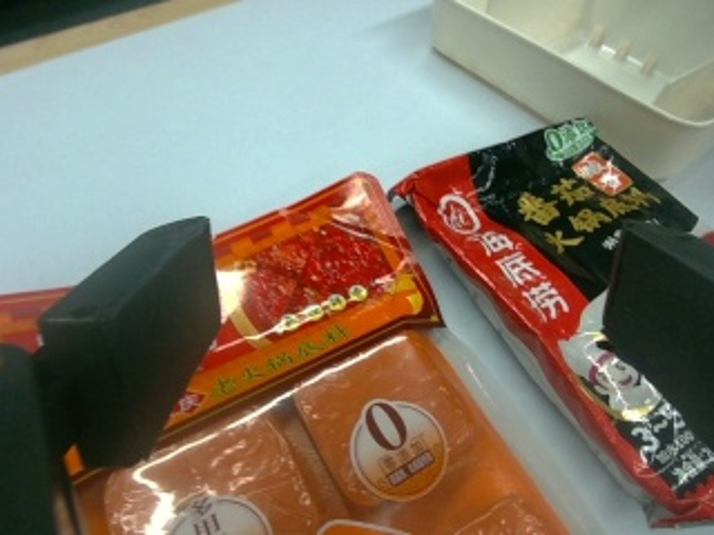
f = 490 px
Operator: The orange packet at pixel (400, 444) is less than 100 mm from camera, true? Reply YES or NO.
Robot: NO.
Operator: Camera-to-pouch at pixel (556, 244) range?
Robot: 238 mm.
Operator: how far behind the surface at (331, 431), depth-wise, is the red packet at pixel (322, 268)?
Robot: 52 mm.
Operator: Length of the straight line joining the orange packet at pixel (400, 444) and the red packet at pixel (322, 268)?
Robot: 91 mm.
